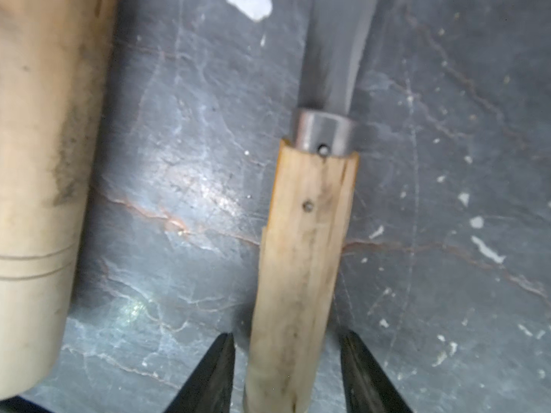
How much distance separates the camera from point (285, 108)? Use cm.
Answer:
Looks like 7.3 centimeters.
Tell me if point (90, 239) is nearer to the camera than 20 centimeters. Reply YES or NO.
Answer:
YES
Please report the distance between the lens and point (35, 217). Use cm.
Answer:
The depth is 6.9 centimeters.
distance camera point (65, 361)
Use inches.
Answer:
About 4.7 inches from the camera.
